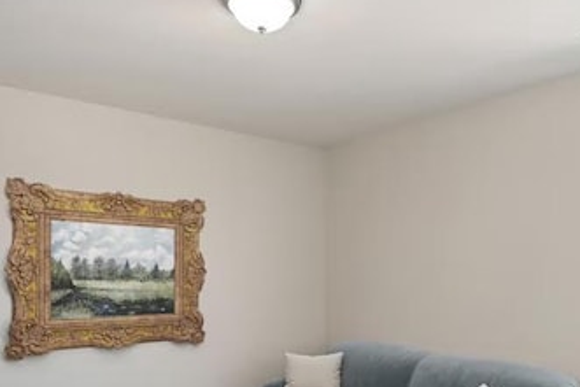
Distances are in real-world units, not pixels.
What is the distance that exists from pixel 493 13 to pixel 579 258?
1.43m

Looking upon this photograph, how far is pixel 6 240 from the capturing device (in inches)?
131

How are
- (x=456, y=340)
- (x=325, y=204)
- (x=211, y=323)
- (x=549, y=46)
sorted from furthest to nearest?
(x=325, y=204)
(x=211, y=323)
(x=456, y=340)
(x=549, y=46)

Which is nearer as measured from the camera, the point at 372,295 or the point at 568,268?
the point at 568,268

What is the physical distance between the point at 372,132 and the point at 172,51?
194cm

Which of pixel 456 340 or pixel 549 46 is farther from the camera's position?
pixel 456 340

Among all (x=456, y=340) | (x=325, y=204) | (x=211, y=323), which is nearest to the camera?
(x=456, y=340)

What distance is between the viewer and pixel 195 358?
3911mm

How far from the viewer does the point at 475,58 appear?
107 inches

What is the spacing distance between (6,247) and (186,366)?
144 centimetres

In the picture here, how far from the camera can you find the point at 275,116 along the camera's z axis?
153 inches

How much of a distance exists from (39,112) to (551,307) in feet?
10.9

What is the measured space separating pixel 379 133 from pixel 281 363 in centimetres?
206

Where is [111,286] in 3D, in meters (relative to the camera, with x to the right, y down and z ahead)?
(-1.19, 0.64, 3.62)

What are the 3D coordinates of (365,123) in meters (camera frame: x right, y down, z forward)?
(0.58, -0.52, 4.01)

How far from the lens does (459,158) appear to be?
3.52m

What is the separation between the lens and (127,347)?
363cm

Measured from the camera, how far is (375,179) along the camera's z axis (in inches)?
166

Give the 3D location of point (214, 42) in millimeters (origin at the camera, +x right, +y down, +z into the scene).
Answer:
(-355, -725, 2678)

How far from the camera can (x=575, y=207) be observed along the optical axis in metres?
2.81

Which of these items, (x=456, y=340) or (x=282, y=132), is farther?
(x=282, y=132)

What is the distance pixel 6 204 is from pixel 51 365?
104 centimetres

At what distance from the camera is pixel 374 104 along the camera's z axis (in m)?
3.54
